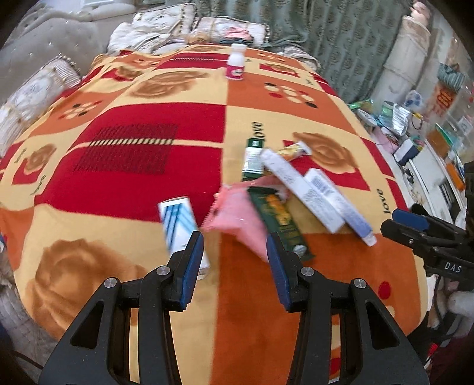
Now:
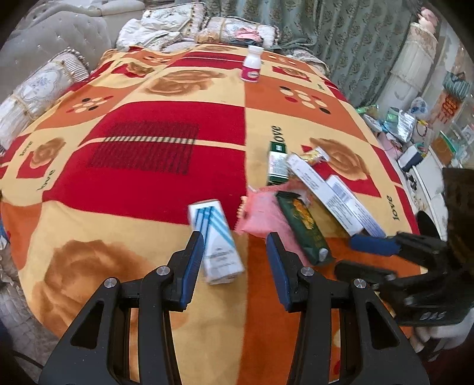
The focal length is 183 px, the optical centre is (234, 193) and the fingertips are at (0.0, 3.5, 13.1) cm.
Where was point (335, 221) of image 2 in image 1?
[313, 216]
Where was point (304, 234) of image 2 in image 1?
[277, 230]
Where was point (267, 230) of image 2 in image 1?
[236, 227]
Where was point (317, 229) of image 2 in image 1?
[294, 225]
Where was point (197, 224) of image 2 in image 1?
[165, 221]
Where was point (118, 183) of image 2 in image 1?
[101, 185]
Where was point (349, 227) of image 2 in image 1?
[329, 222]
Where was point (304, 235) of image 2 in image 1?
[277, 231]
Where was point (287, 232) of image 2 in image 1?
[259, 229]
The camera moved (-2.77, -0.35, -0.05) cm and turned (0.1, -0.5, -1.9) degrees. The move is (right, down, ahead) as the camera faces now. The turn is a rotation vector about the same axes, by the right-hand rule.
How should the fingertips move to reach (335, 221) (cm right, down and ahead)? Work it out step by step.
In image 1: (313, 216)
Lens distortion: too large to triangulate
Depth ≈ 21.2 cm
Right of the camera ≈ 13.2 cm
Down from the camera ≈ 3.6 cm
From the fingertips = (right, down, depth) - fingertips = (13.2, 3.6, 21.2) - (0.0, 3.5, 13.1) = (13.2, 0.1, 8.1) cm
Between the fingers? no
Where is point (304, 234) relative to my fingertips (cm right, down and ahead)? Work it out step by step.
In image 1: (277, 230)
Lens distortion: too large to triangulate
Depth ≈ 16.5 cm
Right of the camera ≈ 6.8 cm
Down from the camera ≈ 3.9 cm
From the fingertips = (right, down, depth) - fingertips = (6.8, 3.9, 16.5) - (0.0, 3.5, 13.1) = (6.8, 0.4, 3.4) cm
Between the fingers? no
